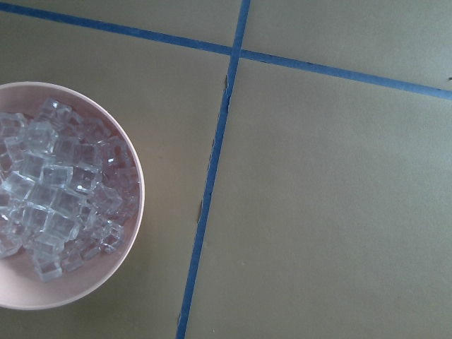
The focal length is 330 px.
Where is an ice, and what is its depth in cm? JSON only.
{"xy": [57, 176], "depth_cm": 32.4}
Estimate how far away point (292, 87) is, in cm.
39.1
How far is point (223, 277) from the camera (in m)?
0.388
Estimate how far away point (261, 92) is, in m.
0.390
